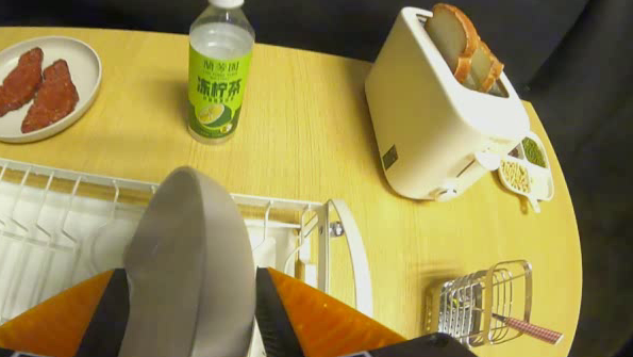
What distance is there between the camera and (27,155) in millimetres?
286

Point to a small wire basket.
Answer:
(484,302)

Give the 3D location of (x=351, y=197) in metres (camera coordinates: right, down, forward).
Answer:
(0.040, 0.025, 0.393)

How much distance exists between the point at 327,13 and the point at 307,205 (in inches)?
15.61

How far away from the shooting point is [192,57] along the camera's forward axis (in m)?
0.278

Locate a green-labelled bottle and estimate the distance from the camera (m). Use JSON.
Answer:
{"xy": [218, 62], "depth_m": 0.272}

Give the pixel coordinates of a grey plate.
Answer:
[181, 307]

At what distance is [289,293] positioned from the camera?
12.9 centimetres

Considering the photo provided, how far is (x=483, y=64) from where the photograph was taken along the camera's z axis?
314 millimetres

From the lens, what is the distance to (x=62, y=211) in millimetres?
262

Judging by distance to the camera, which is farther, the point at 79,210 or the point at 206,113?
the point at 206,113

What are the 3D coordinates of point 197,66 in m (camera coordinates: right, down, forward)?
(-0.102, -0.114, 0.281)

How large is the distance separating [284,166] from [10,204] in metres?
0.297

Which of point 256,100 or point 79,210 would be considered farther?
point 256,100

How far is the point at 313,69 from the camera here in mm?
490

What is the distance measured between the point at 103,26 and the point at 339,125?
432 millimetres

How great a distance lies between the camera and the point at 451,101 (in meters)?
0.306

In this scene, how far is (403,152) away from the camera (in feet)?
1.269

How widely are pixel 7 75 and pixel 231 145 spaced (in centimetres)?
32.4

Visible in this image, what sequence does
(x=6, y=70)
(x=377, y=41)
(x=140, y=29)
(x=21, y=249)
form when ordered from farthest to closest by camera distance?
1. (x=377, y=41)
2. (x=140, y=29)
3. (x=6, y=70)
4. (x=21, y=249)
